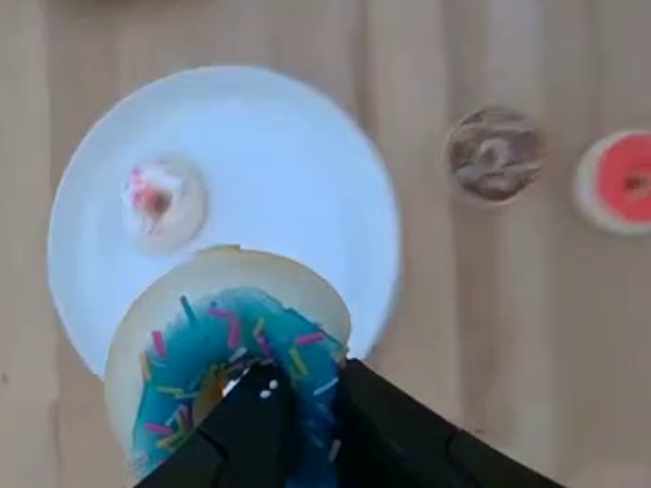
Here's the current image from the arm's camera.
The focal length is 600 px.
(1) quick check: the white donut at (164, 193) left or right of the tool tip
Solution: The white donut at (164, 193)? left.
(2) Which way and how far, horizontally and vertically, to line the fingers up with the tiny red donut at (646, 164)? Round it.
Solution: Move the gripper 0.18 m to the right and 0.01 m up.
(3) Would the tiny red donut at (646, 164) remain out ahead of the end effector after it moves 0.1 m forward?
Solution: Yes
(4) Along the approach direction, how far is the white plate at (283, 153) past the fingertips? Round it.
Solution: 0.23 m from the fingertips.
